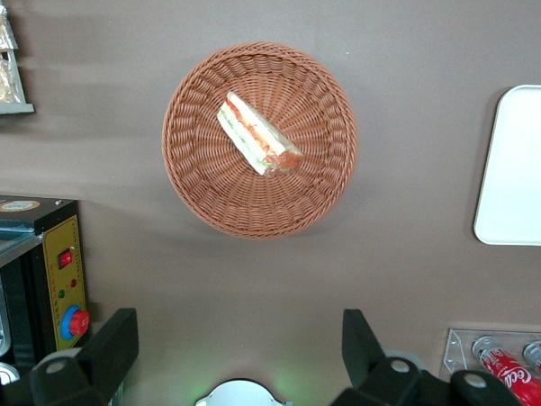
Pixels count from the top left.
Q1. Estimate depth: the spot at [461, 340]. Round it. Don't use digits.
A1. sixty-seven centimetres

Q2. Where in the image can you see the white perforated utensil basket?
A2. no white perforated utensil basket in view

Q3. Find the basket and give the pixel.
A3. [257, 203]

